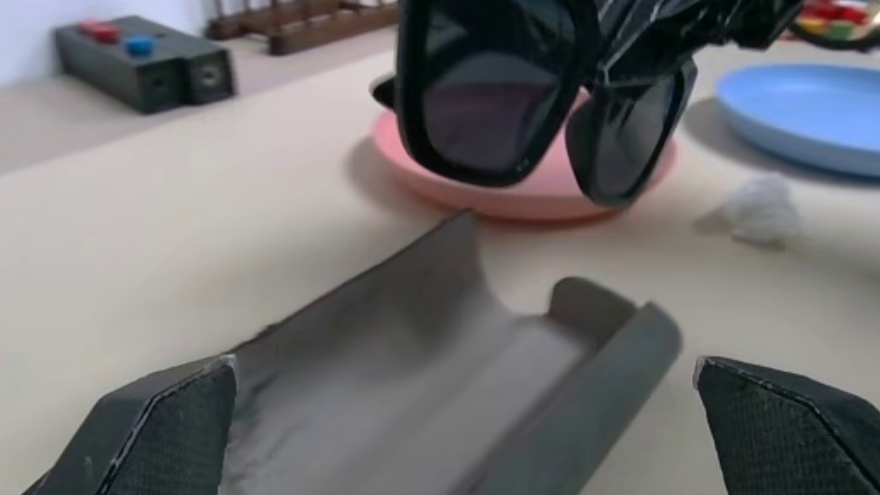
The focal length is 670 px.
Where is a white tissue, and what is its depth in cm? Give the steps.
Pixel: (762, 215)
Edges: (730, 223), (791, 202)
Size in the image = √((791 - 730)² + (223 - 202)²) = 65 px
True size ≈ 3.3 cm
Distance from the camera = focal length × true size / size in the image = 670 × 3.3 / 65 = 34.0 cm
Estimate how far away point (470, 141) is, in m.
0.16
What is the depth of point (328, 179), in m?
0.41
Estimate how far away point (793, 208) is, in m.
0.35
